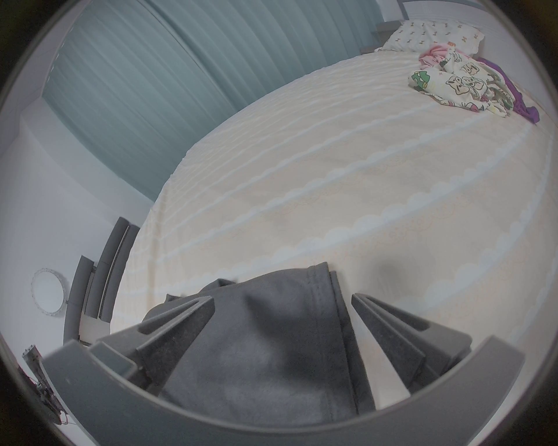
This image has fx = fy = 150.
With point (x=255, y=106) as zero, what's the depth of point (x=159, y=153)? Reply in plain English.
62.6 cm.

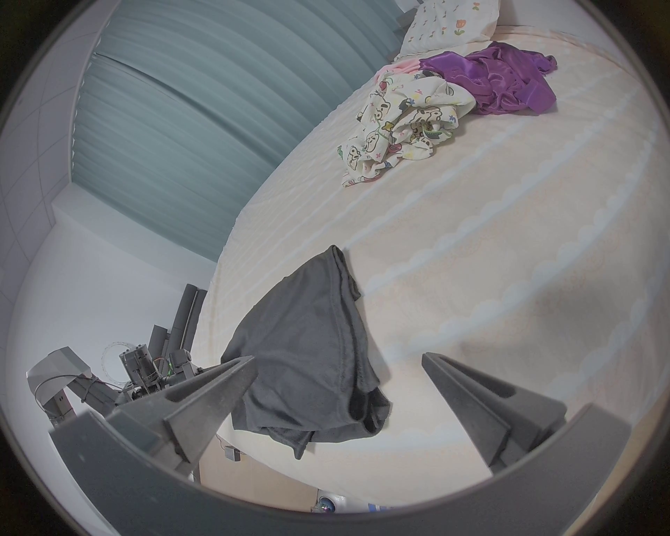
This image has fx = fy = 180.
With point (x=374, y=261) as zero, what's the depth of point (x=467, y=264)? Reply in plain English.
-7.5 cm.

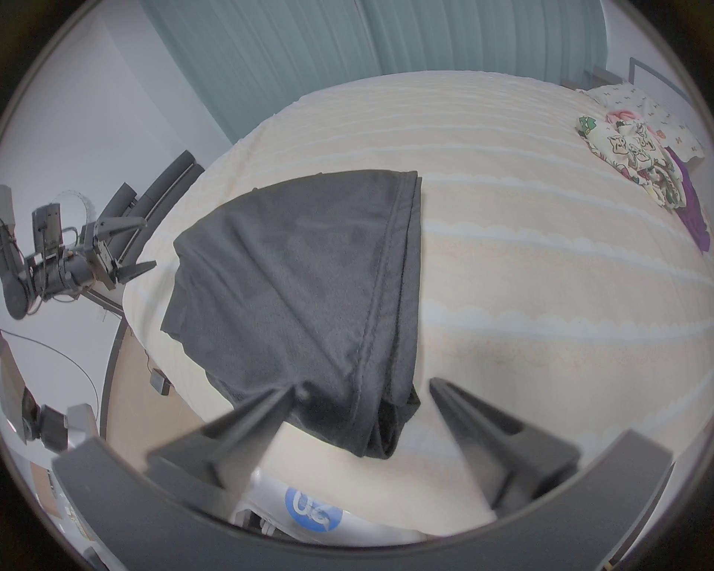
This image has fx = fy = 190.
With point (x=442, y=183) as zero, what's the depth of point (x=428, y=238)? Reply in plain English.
-2.6 cm.

